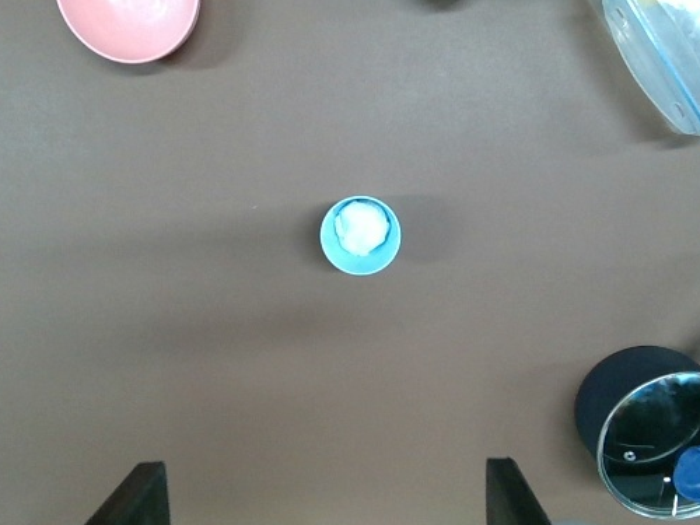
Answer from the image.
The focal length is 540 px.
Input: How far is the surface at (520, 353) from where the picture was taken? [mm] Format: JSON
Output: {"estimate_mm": 622}
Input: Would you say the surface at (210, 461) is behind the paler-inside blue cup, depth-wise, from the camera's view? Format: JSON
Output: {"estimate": true}
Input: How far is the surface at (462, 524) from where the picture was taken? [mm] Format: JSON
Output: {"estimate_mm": 680}
